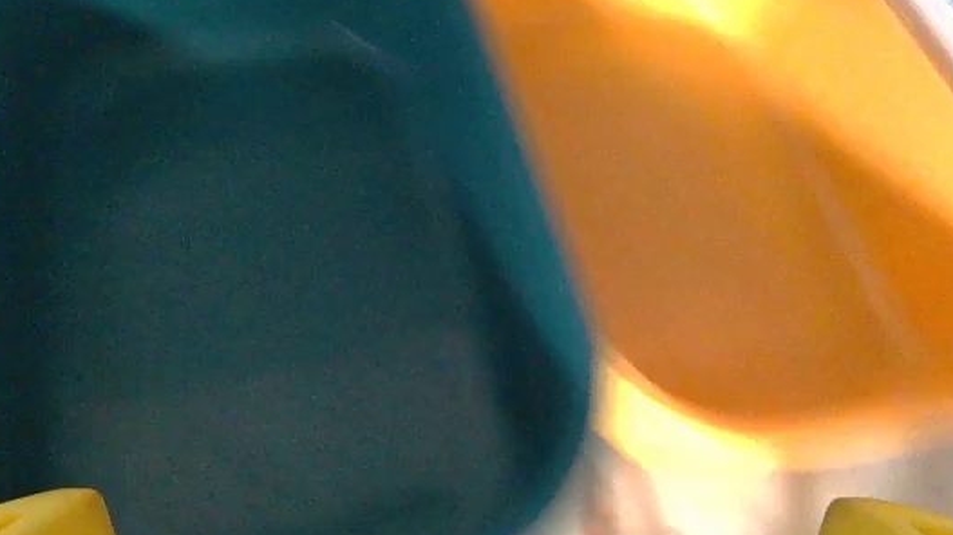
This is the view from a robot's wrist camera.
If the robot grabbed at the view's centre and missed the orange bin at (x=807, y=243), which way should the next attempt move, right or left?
Right
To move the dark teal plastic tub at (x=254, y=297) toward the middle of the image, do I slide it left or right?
Right
